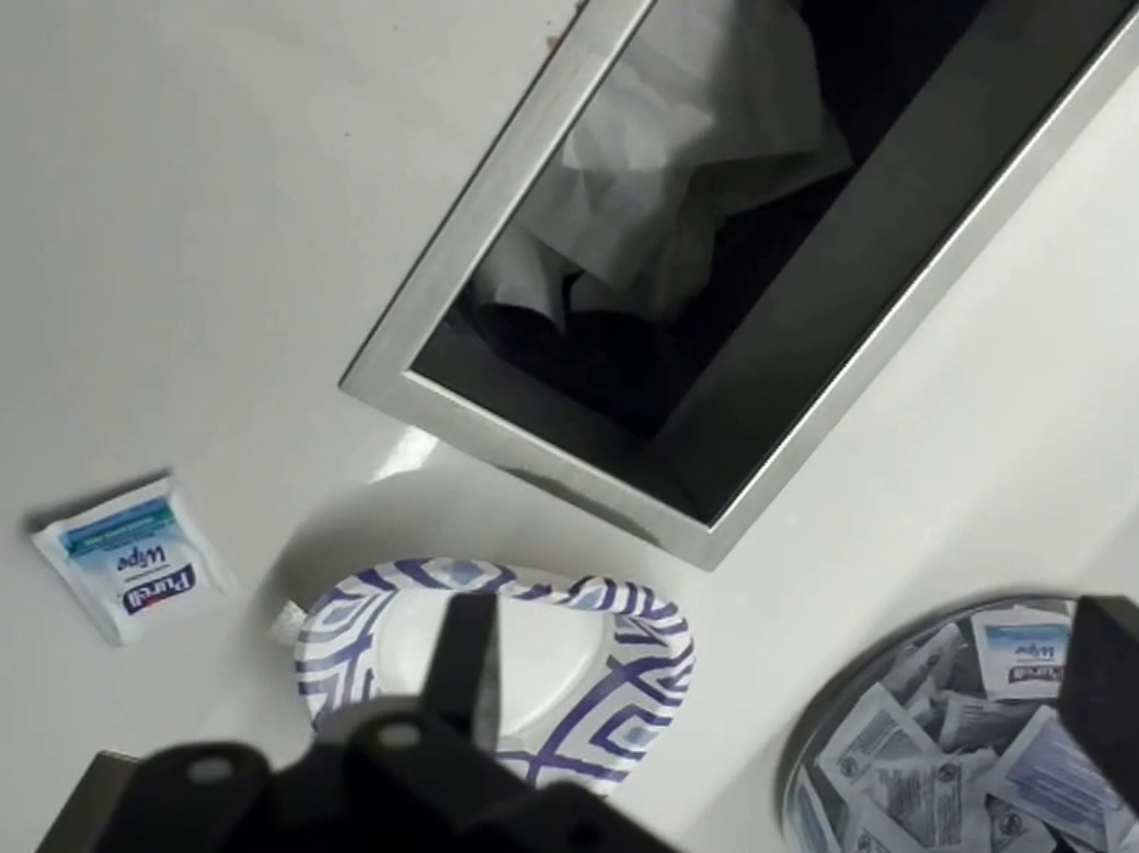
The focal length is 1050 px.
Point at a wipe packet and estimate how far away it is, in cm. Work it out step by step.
Location: (136, 562)
Edges: (77, 599), (197, 526)
Apparent span = sqrt((197 - 77)^2 + (599 - 526)^2) = 140 px
Actual span ≈ 5.1 cm
Depth = focal length * actual span / apparent span = 1050 * 5.1 / 140 = 38.2 cm
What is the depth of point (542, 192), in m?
0.505
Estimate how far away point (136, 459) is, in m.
0.355
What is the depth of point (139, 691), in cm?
41.0
